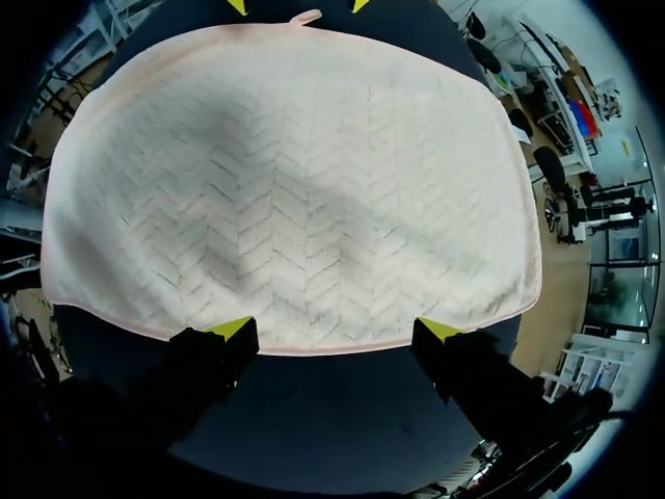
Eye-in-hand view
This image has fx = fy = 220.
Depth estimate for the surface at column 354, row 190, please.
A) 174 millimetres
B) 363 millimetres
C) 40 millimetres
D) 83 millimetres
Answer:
A)
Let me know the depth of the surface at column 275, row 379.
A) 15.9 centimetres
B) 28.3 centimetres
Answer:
A)
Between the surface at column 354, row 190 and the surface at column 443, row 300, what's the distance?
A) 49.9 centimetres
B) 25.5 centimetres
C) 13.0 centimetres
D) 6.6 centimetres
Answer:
C)
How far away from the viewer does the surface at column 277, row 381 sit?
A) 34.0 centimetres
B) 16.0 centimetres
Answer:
B)
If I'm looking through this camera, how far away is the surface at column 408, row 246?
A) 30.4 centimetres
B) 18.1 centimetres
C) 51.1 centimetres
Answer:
B)
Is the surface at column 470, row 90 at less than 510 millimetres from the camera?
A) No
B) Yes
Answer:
B)
